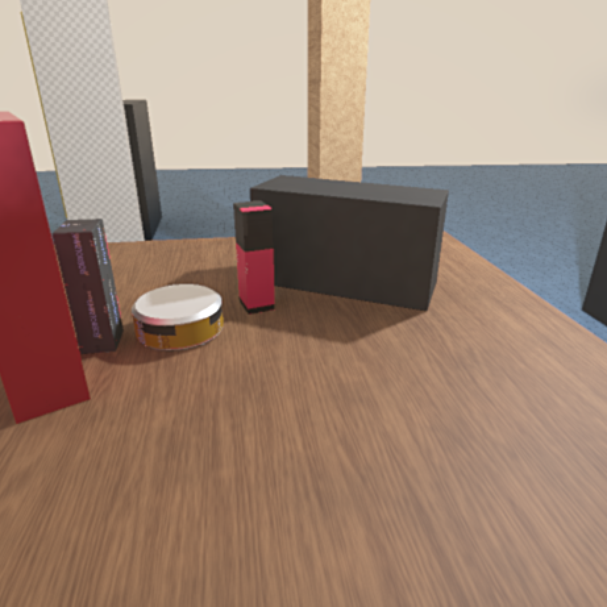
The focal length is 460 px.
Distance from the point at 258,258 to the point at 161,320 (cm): 11.8
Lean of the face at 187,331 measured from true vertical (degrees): 0
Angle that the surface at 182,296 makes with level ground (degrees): 0
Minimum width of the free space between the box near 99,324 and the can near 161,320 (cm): 1.4
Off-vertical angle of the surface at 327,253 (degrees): 0
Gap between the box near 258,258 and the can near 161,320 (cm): 3.0
